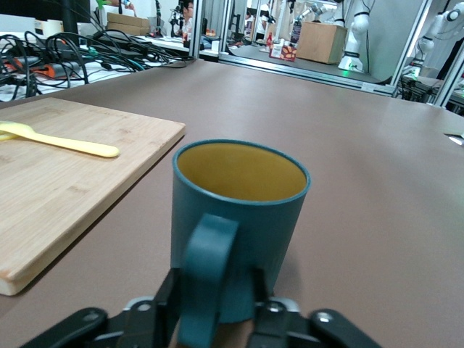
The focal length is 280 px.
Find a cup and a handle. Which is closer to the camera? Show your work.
Cup: pixel (239, 191), depth ~ 21.0 cm
Handle: pixel (214, 233), depth ~ 12.2 cm
Depths: 12.2 < 21.0
Closer to the camera: handle
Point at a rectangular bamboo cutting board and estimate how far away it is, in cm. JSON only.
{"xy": [56, 188], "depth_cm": 24.9}
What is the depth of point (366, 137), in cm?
62.2
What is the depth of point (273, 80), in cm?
115.0
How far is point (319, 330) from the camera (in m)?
0.101
